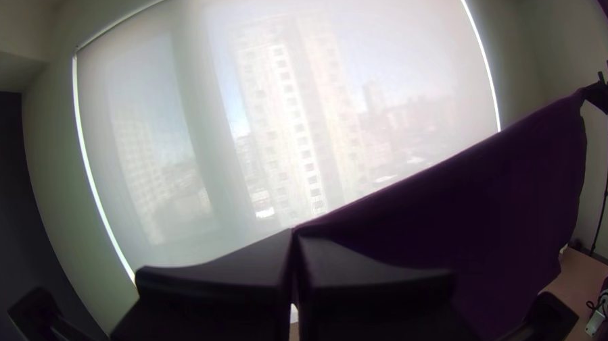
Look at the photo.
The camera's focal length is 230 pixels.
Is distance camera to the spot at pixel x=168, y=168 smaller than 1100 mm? yes
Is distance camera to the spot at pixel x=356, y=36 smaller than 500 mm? no
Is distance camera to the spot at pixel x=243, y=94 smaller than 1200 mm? yes
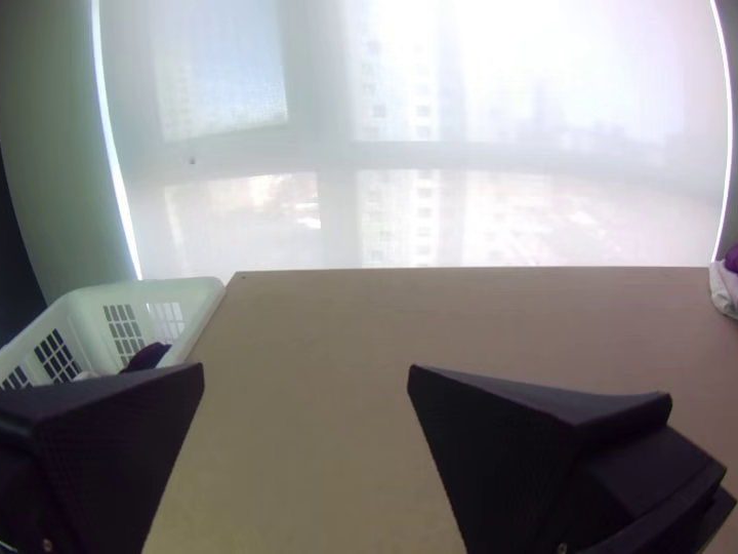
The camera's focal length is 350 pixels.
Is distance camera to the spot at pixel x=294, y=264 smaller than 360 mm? no
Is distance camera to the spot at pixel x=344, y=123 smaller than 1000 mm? yes
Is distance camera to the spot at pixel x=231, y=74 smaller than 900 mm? yes
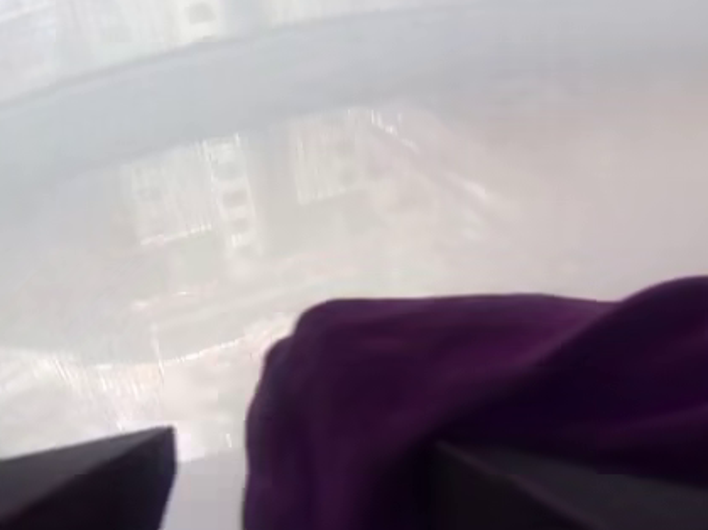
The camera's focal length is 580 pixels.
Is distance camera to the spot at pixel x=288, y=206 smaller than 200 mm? no
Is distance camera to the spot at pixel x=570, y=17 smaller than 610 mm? yes
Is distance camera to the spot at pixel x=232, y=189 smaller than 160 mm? no
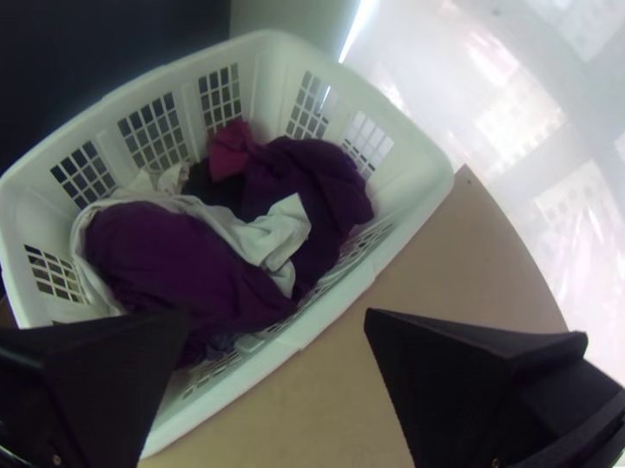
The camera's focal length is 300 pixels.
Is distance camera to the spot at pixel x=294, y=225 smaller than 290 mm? no
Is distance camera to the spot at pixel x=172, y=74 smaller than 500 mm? yes
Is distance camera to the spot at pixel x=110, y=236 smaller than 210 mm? no
